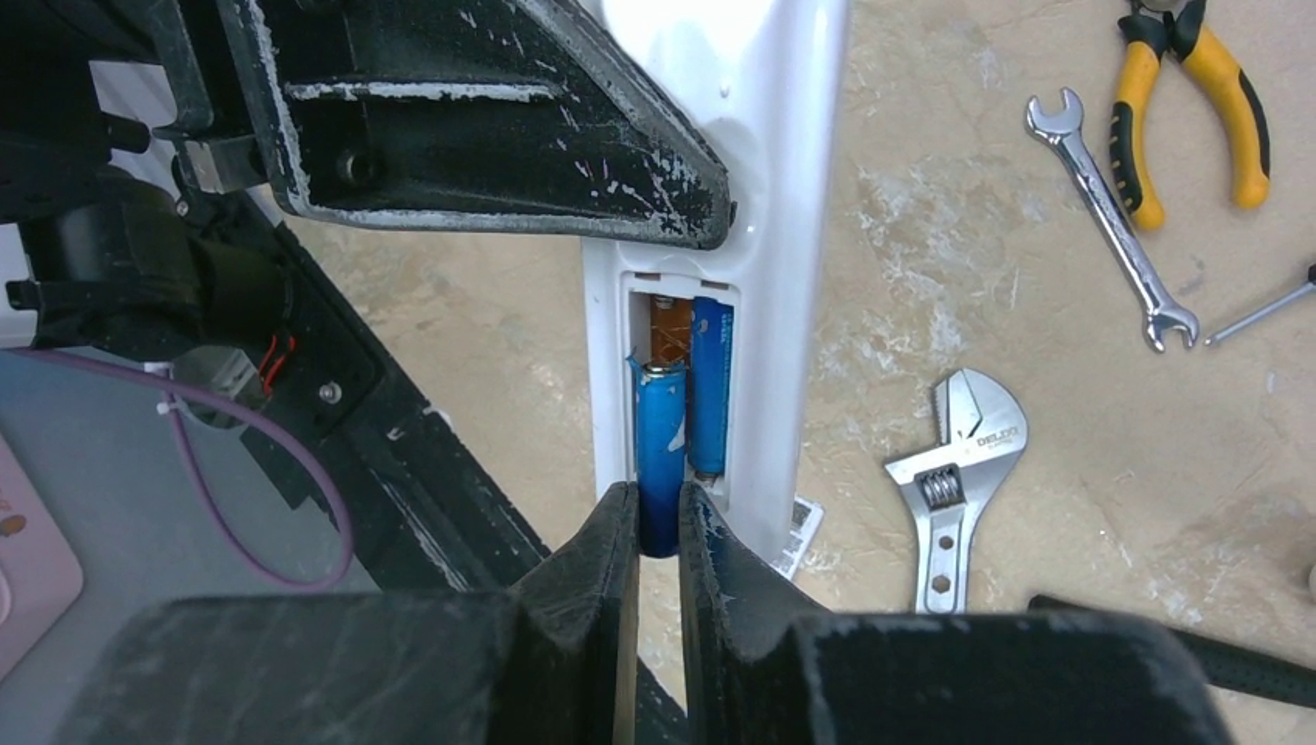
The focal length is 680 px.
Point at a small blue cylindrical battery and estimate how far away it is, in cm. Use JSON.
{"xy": [660, 379], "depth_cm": 13.5}
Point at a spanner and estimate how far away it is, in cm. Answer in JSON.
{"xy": [1057, 128], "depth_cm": 31.6}
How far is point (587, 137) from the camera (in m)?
0.113
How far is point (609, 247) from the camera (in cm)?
13.1
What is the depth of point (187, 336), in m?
0.358
